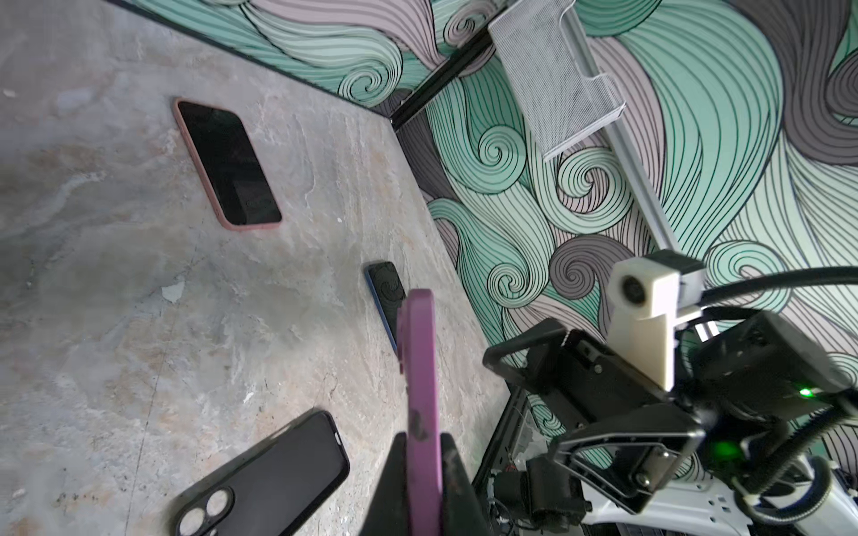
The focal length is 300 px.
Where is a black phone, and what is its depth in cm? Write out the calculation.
Pixel: (237, 186)
Endpoints: (201, 104), (254, 228)
Apparent span = sqrt((254 - 201)^2 + (228 - 104)^2) = 135 px
Physical span ≈ 15.1 cm
Distance = focal length * physical span / apparent span = 300 * 15.1 / 135 = 33.6 cm
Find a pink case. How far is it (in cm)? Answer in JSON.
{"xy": [180, 119], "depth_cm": 32.9}
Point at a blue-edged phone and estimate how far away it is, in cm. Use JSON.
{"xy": [382, 278], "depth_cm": 49.4}
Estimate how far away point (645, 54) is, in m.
0.560
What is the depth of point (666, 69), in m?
0.549
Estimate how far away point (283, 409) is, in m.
0.310
